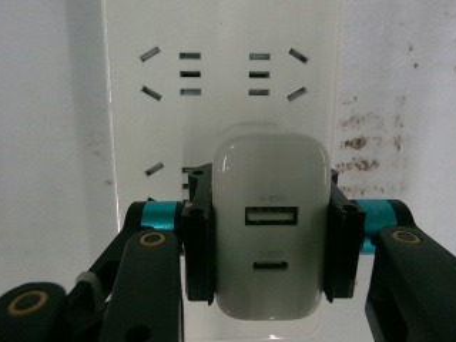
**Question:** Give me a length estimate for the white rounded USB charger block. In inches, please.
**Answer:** 2.1 in

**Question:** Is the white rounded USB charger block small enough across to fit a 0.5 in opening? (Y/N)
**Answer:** N

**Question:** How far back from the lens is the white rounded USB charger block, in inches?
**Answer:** 3.3 in

